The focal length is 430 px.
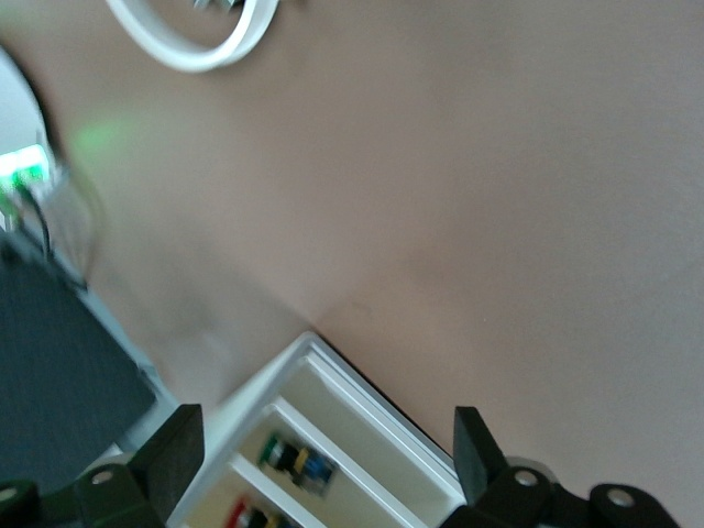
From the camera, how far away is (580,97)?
0.244 meters

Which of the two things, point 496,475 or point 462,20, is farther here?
point 462,20

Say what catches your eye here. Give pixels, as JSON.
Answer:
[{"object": "cabinet", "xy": [364, 439]}]

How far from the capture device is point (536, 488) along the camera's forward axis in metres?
0.101

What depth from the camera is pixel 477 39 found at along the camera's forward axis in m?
0.252

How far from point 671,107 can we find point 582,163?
0.050 m

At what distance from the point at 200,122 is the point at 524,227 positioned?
0.292m

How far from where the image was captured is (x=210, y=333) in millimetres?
586

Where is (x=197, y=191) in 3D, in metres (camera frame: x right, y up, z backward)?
(-0.163, 0.079, -0.438)

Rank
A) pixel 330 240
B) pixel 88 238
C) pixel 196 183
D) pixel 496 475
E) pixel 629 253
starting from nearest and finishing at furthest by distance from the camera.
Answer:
pixel 496 475 < pixel 629 253 < pixel 330 240 < pixel 196 183 < pixel 88 238

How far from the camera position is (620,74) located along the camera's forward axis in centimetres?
23.0

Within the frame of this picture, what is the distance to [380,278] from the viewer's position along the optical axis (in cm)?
38.9

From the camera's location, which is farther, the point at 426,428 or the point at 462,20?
the point at 426,428

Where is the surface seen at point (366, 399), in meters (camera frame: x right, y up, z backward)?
(0.013, -0.145, -0.471)

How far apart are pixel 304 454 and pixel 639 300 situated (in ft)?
1.090

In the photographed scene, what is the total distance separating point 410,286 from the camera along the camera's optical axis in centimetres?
37.8

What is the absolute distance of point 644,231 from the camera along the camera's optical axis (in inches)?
10.51

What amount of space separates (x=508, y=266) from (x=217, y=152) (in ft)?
0.910
